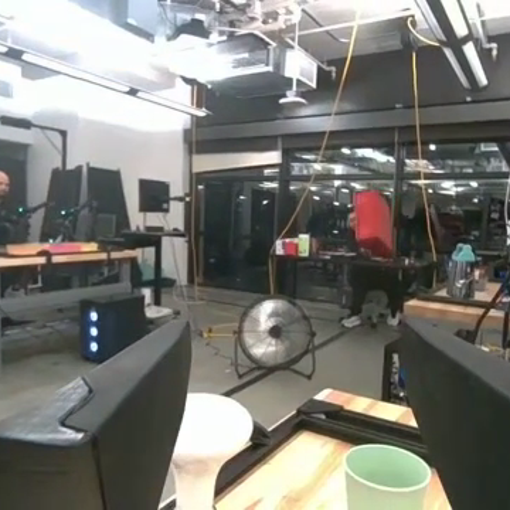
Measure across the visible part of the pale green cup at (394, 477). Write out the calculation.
Actual span: about 7.8 cm
Opposite edges: (346, 477), (429, 477)
Span in the image = 429 - 346 = 83 px
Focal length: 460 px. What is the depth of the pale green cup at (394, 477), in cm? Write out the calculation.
Distance = focal length * actual span / span in the image = 460 * 7.8 / 83 = 43.2 cm
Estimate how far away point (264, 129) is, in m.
5.11
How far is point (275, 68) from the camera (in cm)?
432.7
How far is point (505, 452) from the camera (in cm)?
6.9
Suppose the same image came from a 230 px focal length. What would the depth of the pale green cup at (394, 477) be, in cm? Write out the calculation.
Distance = focal length * actual span / span in the image = 230 * 7.8 / 83 = 21.6 cm
